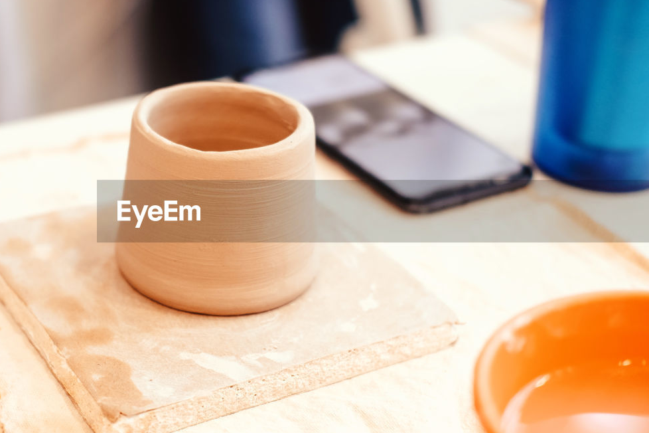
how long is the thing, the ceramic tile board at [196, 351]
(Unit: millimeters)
168 mm
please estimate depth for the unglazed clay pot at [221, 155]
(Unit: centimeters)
47.3 cm
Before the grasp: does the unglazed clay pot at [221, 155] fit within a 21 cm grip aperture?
yes
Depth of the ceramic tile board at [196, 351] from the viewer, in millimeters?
484 mm
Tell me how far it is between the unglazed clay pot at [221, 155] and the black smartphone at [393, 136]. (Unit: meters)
0.181 m
